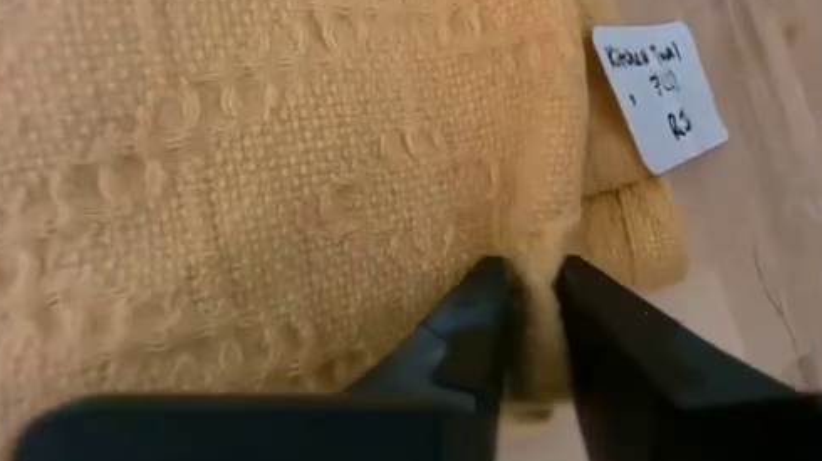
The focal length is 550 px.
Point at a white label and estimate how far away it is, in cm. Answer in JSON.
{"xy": [663, 96], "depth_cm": 13.5}
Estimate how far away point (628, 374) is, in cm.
7.0
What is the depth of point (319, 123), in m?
0.103
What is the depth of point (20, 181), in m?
0.087
